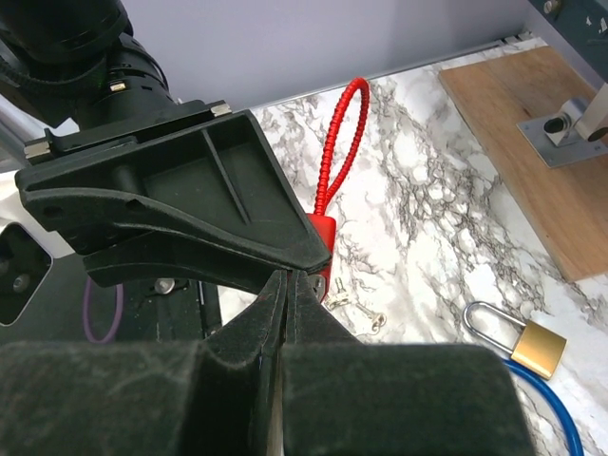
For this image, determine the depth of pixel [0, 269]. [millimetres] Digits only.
175
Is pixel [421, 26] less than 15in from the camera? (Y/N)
N
